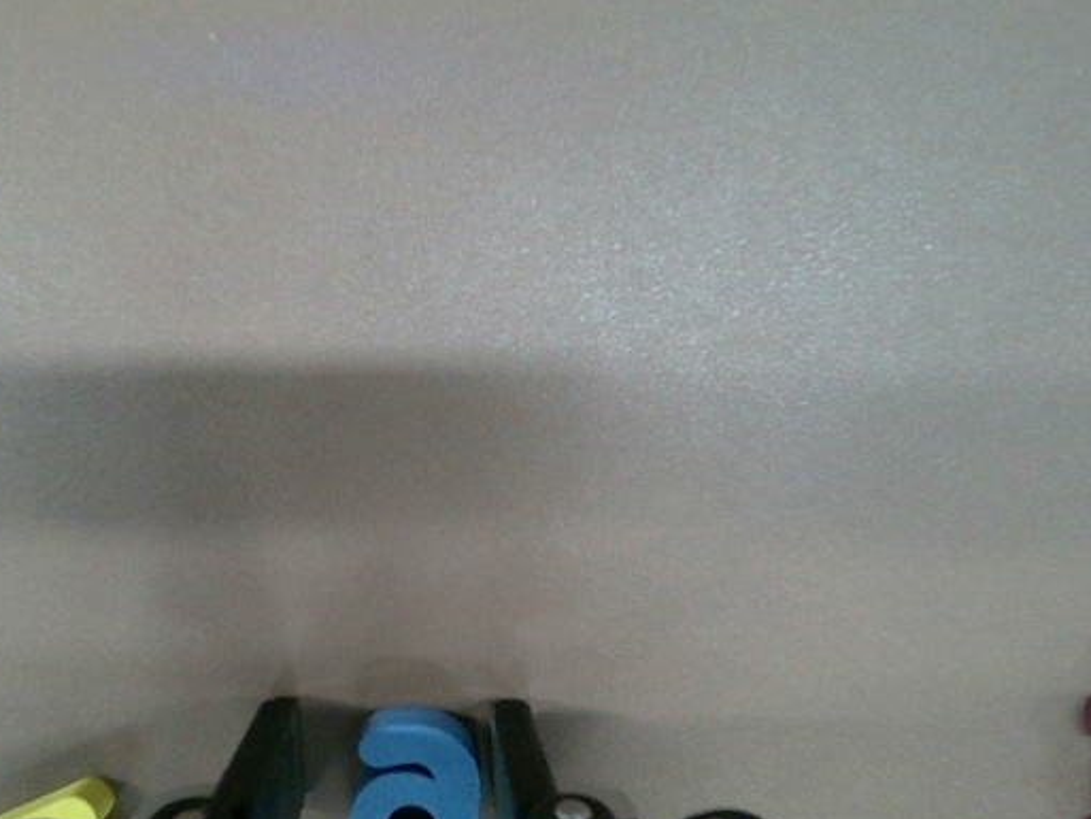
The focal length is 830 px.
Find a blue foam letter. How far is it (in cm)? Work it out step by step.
Pixel: (417, 805)
Edge pixels: (357, 795), (480, 809)
Apparent size = sqrt((480 - 357)^2 + (809 - 795)^2) = 124 px
Real size ≈ 2.2 cm
Distance from the camera = focal length * real size / apparent size = 830 * 2.2 / 124 = 14.7 cm
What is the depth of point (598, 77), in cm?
14.2
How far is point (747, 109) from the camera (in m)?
0.14
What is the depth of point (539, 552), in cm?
15.1
